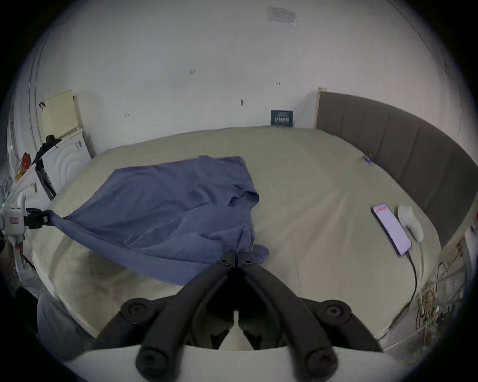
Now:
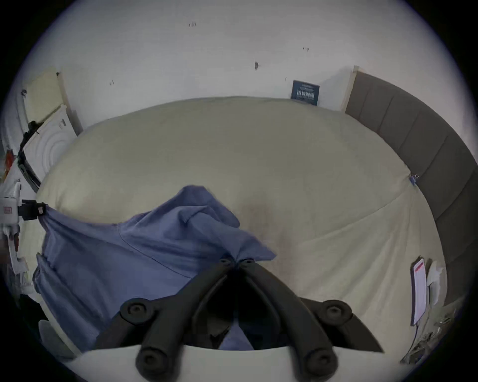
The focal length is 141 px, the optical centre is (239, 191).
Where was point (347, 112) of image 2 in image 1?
[317, 127]
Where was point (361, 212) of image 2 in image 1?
[310, 179]
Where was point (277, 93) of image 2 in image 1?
[259, 122]
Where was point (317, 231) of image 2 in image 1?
[278, 187]
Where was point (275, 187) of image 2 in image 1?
[253, 172]
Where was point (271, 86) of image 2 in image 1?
[254, 117]
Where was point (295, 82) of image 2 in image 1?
[273, 111]
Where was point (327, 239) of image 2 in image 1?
[285, 191]
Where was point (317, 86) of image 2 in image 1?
[291, 111]
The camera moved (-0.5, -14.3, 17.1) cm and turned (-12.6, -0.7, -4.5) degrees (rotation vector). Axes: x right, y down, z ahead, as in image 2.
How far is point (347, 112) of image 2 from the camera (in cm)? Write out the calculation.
Same point in image 1: (317, 127)
Lens distortion: too large to triangulate
Depth by eye ~ 60.1 cm
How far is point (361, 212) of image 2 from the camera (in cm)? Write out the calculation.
Same point in image 1: (310, 179)
Lens distortion: too large to triangulate
Depth by eye ~ 20.3 cm
